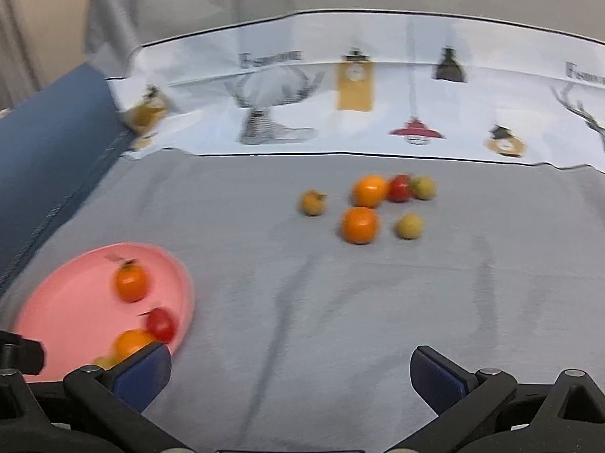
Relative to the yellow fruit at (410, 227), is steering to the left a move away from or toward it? Away from
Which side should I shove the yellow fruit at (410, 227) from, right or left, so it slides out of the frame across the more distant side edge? Right
